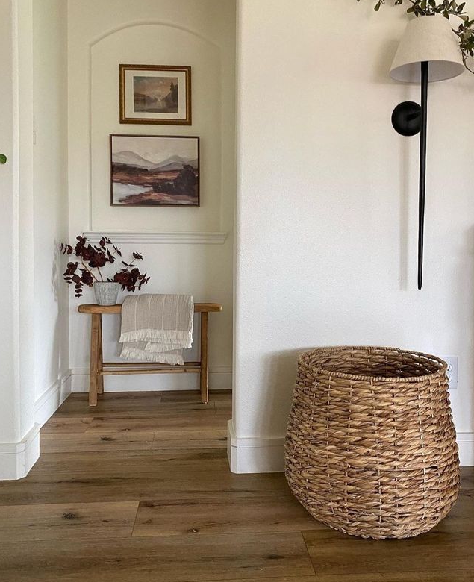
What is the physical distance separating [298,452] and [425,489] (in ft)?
1.19

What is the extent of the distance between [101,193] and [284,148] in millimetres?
1465

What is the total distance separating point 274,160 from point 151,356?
1.35m

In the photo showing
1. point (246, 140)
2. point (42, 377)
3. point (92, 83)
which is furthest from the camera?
point (92, 83)

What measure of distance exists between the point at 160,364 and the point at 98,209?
0.94 meters

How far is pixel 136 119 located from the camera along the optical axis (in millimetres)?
2909

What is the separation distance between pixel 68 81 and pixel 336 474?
250cm

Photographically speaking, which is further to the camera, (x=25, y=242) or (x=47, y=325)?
(x=47, y=325)

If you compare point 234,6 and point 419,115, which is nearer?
point 419,115

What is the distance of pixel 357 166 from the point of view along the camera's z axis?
71.6 inches

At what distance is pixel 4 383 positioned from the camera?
179cm

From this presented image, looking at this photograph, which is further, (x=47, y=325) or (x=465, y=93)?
(x=47, y=325)

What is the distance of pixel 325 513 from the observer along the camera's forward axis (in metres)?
1.45

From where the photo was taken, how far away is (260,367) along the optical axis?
6.04ft

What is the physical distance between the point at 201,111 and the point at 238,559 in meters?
2.37

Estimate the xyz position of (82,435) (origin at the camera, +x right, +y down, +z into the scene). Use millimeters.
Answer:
(-662, 619, 2237)

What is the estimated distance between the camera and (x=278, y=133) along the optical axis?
1.79 metres

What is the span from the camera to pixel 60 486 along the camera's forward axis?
1.74 meters

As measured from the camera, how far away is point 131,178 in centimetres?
292

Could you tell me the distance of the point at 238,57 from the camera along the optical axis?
1.78m

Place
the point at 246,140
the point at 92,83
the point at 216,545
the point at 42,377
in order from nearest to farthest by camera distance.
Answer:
1. the point at 216,545
2. the point at 246,140
3. the point at 42,377
4. the point at 92,83

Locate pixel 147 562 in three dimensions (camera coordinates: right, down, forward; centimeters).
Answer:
(-22, 68, 131)

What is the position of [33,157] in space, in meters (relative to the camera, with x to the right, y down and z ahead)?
(-0.81, -0.53, 2.08)
